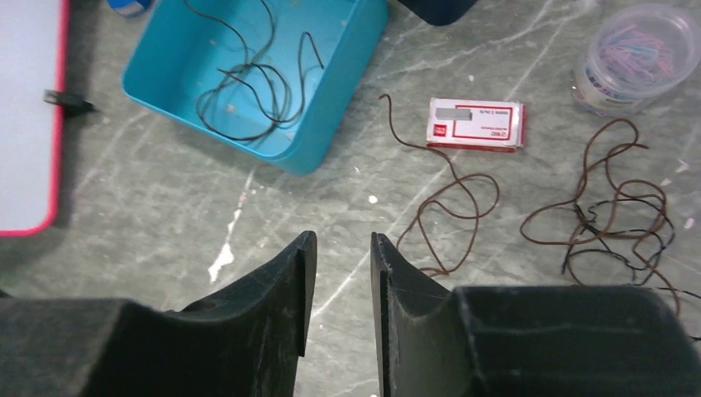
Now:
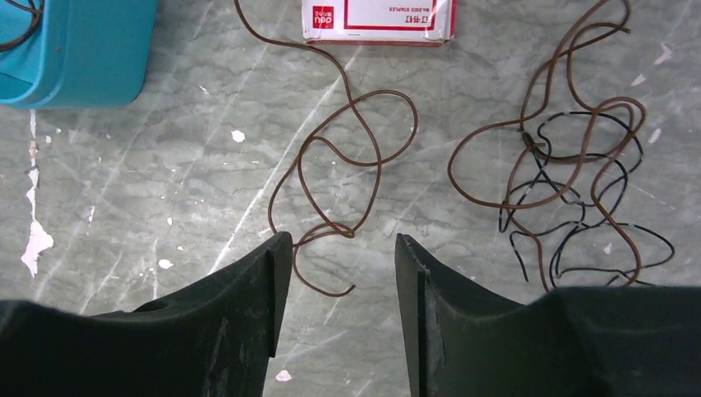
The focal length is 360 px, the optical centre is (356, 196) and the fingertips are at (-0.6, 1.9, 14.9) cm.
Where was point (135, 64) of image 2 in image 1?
[321, 150]
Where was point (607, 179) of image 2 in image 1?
[648, 249]
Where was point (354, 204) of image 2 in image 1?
[448, 254]
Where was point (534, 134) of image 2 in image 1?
[585, 212]
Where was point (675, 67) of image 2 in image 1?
[693, 175]
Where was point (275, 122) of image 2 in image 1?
[399, 192]
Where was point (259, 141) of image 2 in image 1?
[386, 204]
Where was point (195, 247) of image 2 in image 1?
[327, 275]
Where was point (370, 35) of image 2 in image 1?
[468, 141]
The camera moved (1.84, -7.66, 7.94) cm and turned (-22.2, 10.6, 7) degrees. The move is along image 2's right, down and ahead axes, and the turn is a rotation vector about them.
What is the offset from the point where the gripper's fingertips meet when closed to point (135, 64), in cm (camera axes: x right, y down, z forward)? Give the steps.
Same point in image 1: (321, 150)
Lens distortion: small
Without the rotation = (321, 150) rotated by (22.2, -10.6, -7) degrees = (225, -3)
Parallax in x = 225 − 135 = 90 px
Pixels from centre = 225 − 356 = -131 px
Depth = (focal length × move right − pixels from centre × move ahead) / parallax = (360 × 1.84 − (-131) × 7.94) / 90 = (662.4 − (-1040.14)) / 90 = 1702.54 / 90 = 18.9 cm
Right of the camera ≈ -11.8 cm
Down from the camera ≈ -7.0 cm
Offset = (right, down, depth) − fingertips = (-11.8, -7.0, 18.9) − (-0.6, 1.9, 14.9) = (-11.2, -8.9, 4.0) cm
If I closed now, would that point be between the fingertips? no
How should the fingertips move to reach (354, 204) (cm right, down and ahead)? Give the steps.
Same point in image 1: (448, 254)
Lens distortion: small
Without the rotation = (448, 254) rotated by (22.2, -10.6, -7) degrees = (378, 105)
Parallax in y = 105 − 204 = -99 px
Pixels from centre = 105 − 196 = -91 px
Depth = (focal length × move down − pixels from centre × move ahead) / parallax = (360 × (-7.66) − (-91) × 7.94) / (-99) = (-2757.6 − (-722.54)) / (-99) = -2035.06 / (-99) = 20.6 cm
Right of the camera = (x − centre x) × depth / focal length = (354 − 356) × 20.6 / 360 = -0.1 cm
Down from the camera = (y − centre y) × depth / focal length = (204 − 196) × 20.6 / 360 = 0.5 cm
Offset = (right, down, depth) − fingertips = (-0.1, 0.5, 20.6) − (-0.6, 1.9, 14.9) = (0.5, -1.4, 5.7) cm
If I closed now, would that point be between the fingertips? no
